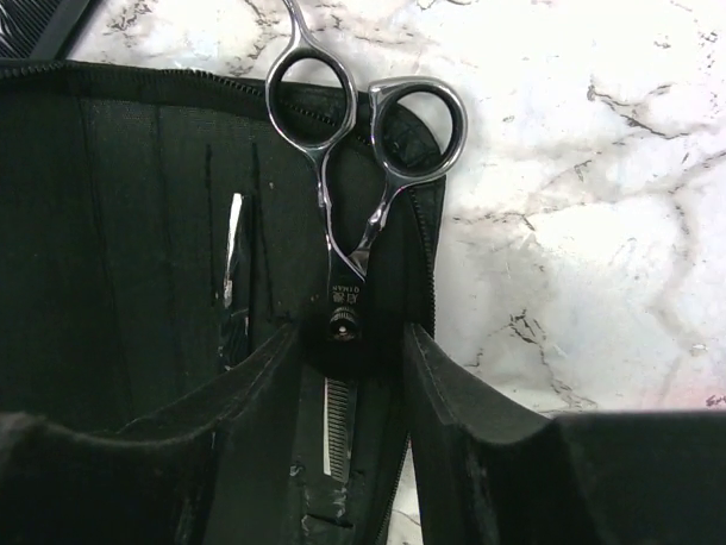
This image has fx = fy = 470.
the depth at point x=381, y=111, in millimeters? 128 mm
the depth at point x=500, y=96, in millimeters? 128 mm
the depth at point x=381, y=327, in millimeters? 156 mm
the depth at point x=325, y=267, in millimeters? 150 mm
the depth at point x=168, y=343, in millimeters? 169 mm
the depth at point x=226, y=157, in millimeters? 142 mm
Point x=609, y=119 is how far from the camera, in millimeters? 126 mm
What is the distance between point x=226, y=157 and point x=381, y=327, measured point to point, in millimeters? 73 mm
